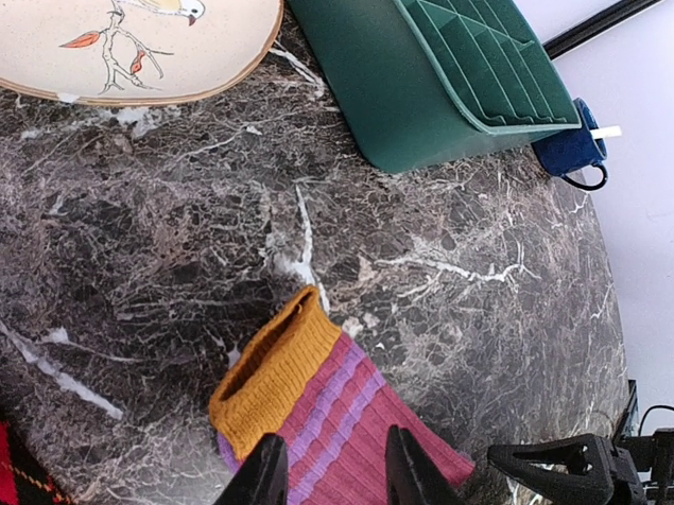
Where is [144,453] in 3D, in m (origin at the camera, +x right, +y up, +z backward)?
(-0.080, -0.084, -0.122)

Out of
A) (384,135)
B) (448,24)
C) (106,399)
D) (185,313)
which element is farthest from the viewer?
(448,24)

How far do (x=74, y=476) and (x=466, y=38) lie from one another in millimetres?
367

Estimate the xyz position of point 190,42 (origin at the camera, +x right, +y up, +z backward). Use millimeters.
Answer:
(-80, 116, -167)

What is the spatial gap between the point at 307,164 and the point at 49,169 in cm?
13.8

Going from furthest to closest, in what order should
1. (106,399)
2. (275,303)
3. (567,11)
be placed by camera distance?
(567,11)
(275,303)
(106,399)

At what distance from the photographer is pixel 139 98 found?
13.1 cm

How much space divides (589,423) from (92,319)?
54.0 centimetres

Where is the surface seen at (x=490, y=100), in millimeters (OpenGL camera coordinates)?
(121, 119, -252)

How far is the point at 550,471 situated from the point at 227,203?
0.23m

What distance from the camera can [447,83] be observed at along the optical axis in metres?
0.16

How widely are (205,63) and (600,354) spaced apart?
0.58m

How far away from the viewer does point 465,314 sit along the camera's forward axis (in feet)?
0.83

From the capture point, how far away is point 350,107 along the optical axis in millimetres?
218

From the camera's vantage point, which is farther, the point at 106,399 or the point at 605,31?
the point at 605,31

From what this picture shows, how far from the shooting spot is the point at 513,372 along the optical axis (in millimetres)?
276

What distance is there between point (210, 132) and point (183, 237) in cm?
6.0

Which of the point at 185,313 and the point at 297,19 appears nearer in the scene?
the point at 185,313

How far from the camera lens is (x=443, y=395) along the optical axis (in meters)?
0.22

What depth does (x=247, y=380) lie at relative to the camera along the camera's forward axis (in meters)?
0.14

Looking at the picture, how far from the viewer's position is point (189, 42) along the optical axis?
0.547ft

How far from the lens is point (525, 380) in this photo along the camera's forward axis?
0.939 feet

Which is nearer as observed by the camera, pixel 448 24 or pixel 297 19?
pixel 297 19
